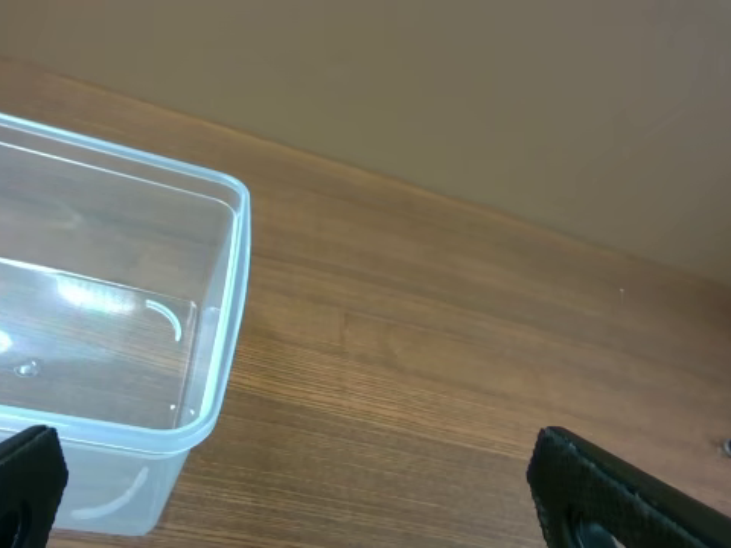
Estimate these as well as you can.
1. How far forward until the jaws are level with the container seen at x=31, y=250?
Around 24.4 cm.
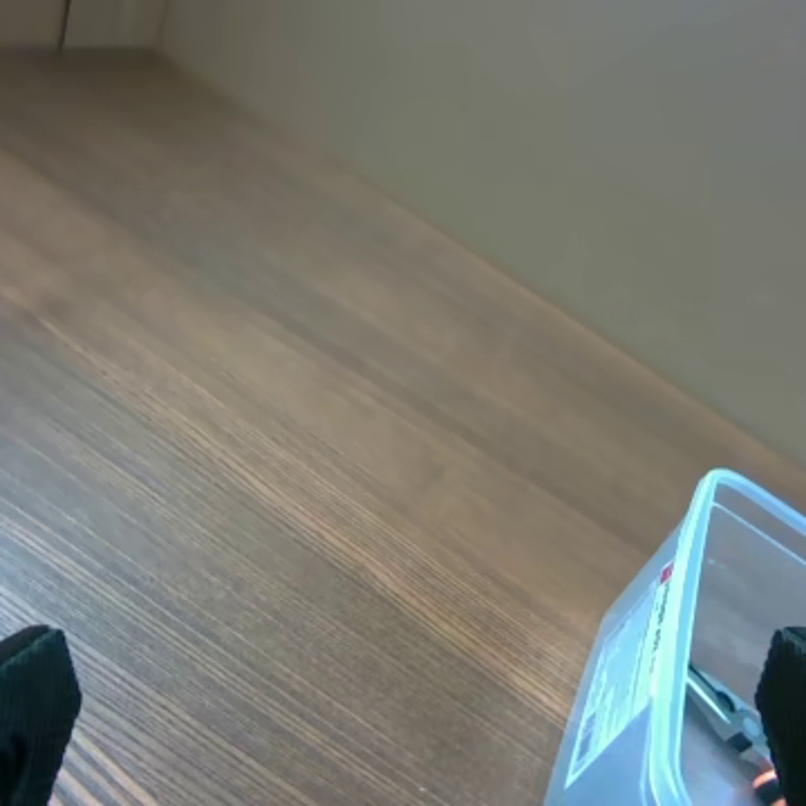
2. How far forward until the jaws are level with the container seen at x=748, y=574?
Around 19.2 cm.
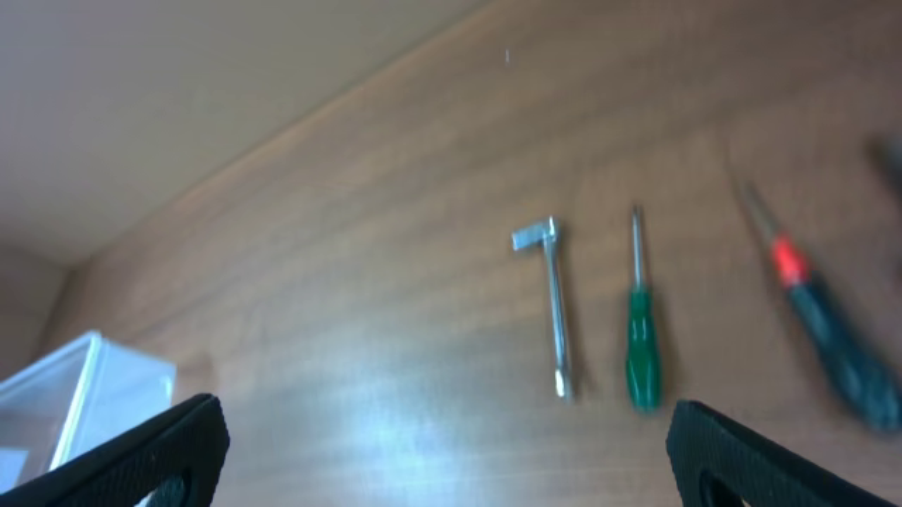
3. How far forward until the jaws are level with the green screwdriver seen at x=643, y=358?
Around 13.8 cm.
